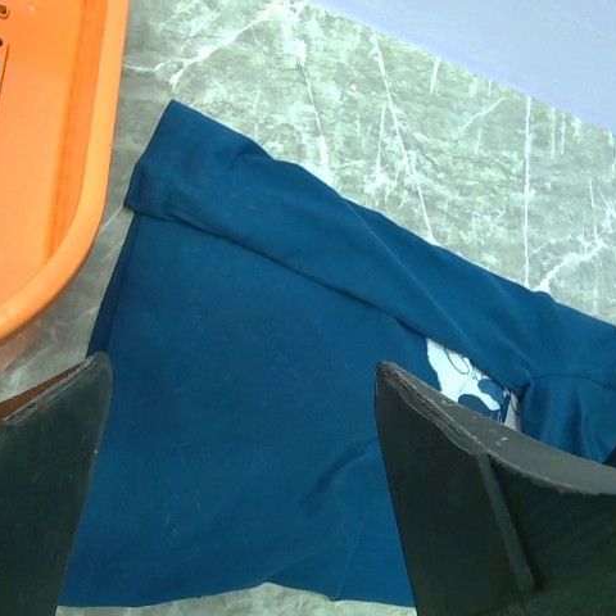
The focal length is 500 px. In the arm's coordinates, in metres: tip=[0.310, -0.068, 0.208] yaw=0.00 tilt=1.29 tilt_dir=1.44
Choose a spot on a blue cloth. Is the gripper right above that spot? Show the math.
Blue cloth: pixel (261, 294)
Going straight down, the gripper lands at: (124, 443)
Gap right in the picture ~ 0.089 m
Gap up in the picture ~ 0.116 m
Picture right, in the arm's axes = (cos(yaw), sin(yaw)) = (cos(0.00), sin(0.00)) = (1.000, 0.000)
Picture up, in the arm's axes = (-sin(yaw), cos(yaw)) = (0.000, 1.000)
Move = gap right * picture right + gap up * picture up = 0.089 * (1.000, 0.000) + 0.116 * (0.000, 1.000) = (0.089, 0.116) m
Target = tip + move = (0.310, -0.068) + (0.089, 0.116) = (0.399, 0.048) m
Length of the move = sqrt(0.089**2 + 0.116**2) = 0.146 m
Lined up (within 0.02 m)? 0.146 >= 0.02, so no
